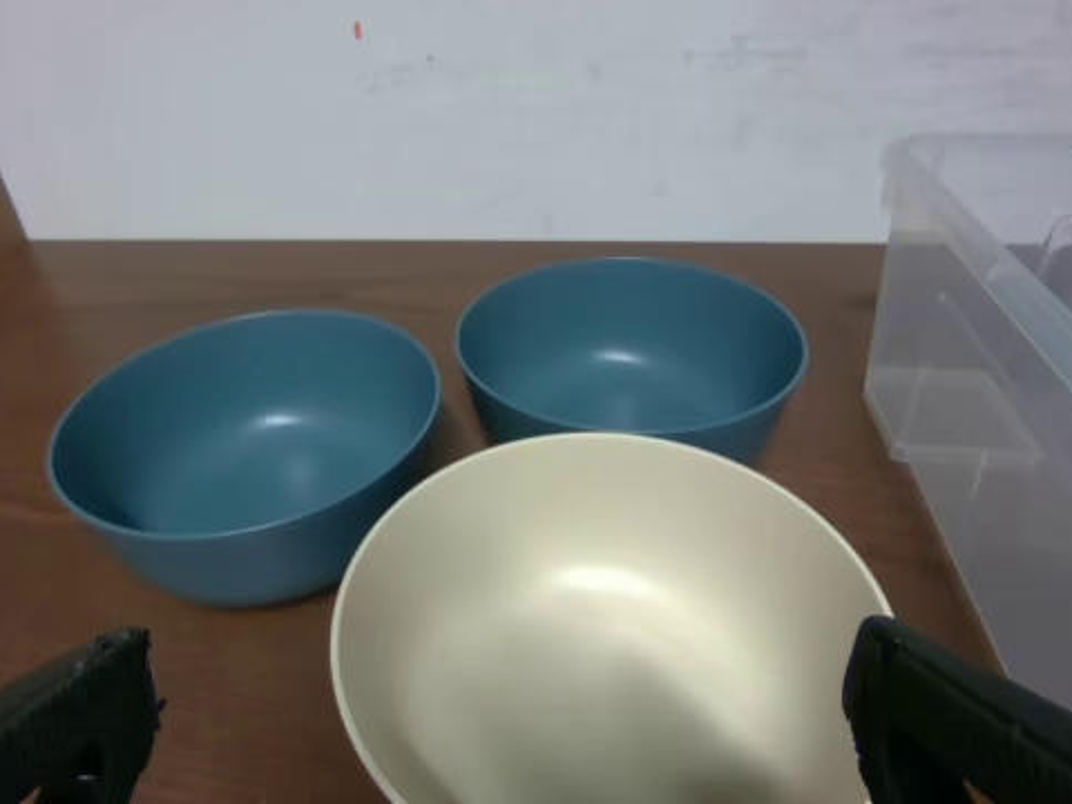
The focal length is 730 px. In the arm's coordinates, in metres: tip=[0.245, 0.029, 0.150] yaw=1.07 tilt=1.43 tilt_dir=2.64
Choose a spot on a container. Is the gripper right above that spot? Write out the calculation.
Container: at (1032, 336)
Where the gripper would land: below the image
Error right in the image ≈ 0.162 m
Error up in the image ≈ 0.125 m
Image right, in the arm's axes = (cos(yaw), sin(yaw)) = (cos(1.07), sin(1.07)) = (0.480, 0.877)
Image up, in the arm's axes = (-sin(yaw), cos(yaw)) = (-0.877, 0.480)
Move = error right × image right + error up × image up = 0.162 × (0.480, 0.877) + 0.125 × (-0.877, 0.480) = (-0.032, 0.202) m
New position = tip + move = (0.245, 0.029) + (-0.032, 0.202) = (0.213, 0.231) m
Length of the move = √((-0.032)² + 0.202²) = 0.205 m
Lined up (within 0.02 m)? 0.205 ≥ 0.02, so no
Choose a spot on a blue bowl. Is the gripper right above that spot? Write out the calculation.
Blue bowl: at (235, 450)
Where the gripper would land: below the image
Error right in the image ≈ -0.138 m
Error up in the image ≈ 0.250 m
Image right, in the arm's axes = (cos(yaw), sin(yaw)) = (cos(1.07), sin(1.07)) = (0.480, 0.877)
Image up, in the arm's axes = (-sin(yaw), cos(yaw)) = (-0.877, 0.480)
Move = error right × image right + error up × image up = -0.138 × (0.480, 0.877) + 0.250 × (-0.877, 0.480) = (-0.285, -0.001) m
New position = tip + move = (0.245, 0.029) + (-0.285, -0.001) = (-0.040, 0.028) m
Length of the move = √((-0.285)² + (-0.001)²) = 0.285 m
Lined up (within 0.02 m)? 0.285 ≥ 0.02, so no
